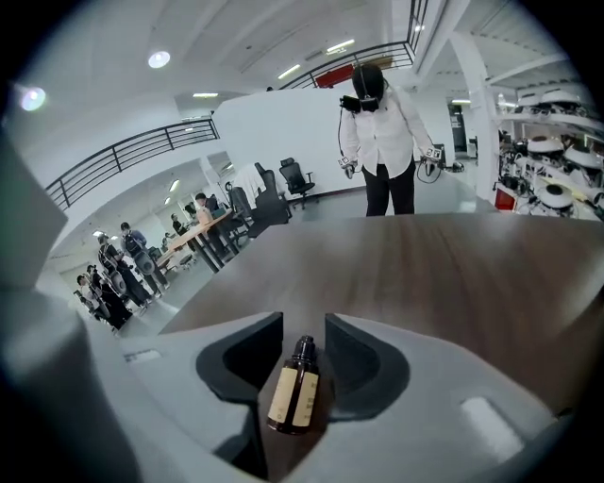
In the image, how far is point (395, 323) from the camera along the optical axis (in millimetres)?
118

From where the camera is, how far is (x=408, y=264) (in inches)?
6.77

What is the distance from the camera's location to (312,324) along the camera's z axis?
0.496 feet

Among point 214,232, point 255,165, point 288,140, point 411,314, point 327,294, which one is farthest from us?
point 288,140

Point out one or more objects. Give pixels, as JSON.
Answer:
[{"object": "little bottle", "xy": [294, 387]}]

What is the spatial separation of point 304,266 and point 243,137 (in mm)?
4325

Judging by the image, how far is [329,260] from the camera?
0.237 m

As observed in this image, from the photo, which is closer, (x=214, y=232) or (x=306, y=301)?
(x=306, y=301)

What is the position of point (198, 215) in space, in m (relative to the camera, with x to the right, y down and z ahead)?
(-1.180, -0.320, 1.379)

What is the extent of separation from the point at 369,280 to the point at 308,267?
0.104m

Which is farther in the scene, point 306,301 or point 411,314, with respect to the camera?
point 306,301

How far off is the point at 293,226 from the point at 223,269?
0.745 feet

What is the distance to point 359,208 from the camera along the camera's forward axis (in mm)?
2224

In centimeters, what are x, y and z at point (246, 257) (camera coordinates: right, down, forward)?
(-14.7, 3.4, 35.2)

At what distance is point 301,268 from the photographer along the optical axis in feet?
0.804

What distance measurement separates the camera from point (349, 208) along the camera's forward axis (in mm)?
2320

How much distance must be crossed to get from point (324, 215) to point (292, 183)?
4.432 feet

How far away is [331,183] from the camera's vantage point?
3.123 meters
